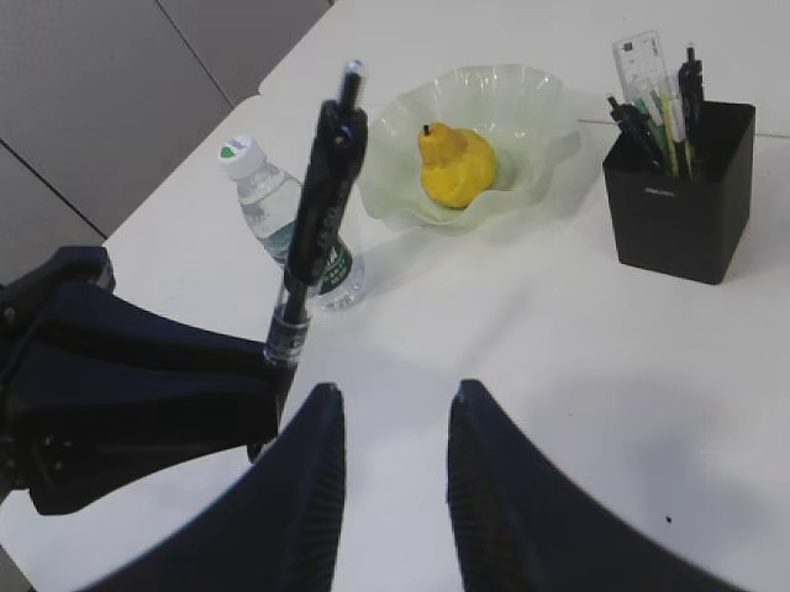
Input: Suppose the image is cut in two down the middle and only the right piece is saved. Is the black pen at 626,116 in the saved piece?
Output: Yes
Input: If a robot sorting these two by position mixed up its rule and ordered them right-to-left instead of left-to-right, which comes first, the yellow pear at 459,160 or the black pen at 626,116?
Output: The black pen
